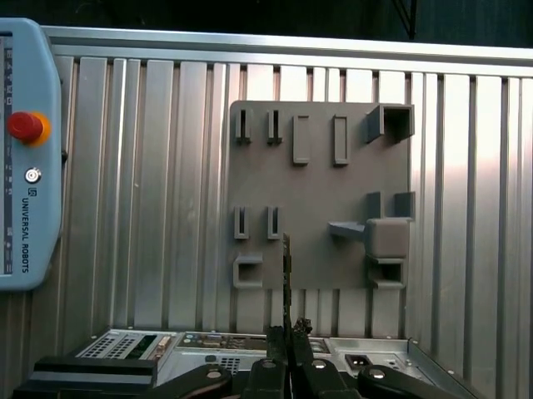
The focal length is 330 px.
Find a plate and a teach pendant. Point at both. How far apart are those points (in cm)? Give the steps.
Plate: at (317, 191), depth ≈ 38.0 cm
Teach pendant: at (26, 158), depth ≈ 34.5 cm
Offset in the image plane ≈ 31.5 cm
Depth offset = 38.0 - 34.5 = 3.5 cm
Distance = √(offset in the image plane² + depth offset²) = √(31.5² + 3.5²) = 31.7 cm
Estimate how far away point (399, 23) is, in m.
1.244
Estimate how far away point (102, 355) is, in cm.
30.0
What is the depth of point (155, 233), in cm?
38.2
